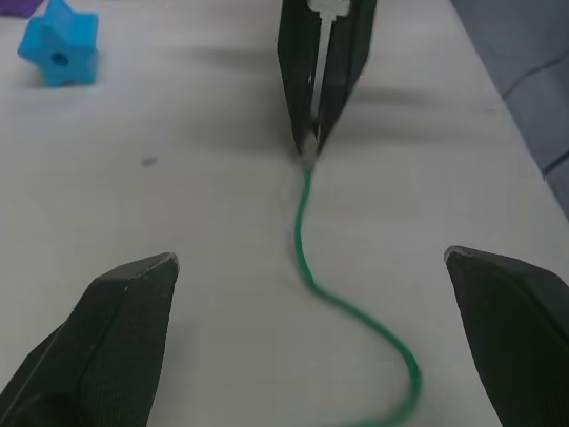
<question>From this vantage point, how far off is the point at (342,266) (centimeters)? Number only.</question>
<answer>14.2</answer>
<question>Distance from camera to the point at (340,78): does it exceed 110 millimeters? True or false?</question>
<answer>true</answer>
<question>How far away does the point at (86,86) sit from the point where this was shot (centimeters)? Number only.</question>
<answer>20.0</answer>
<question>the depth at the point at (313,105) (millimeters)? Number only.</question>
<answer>164</answer>
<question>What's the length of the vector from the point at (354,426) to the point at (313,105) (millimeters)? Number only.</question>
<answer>114</answer>
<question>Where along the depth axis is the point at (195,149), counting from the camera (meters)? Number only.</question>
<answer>0.175</answer>
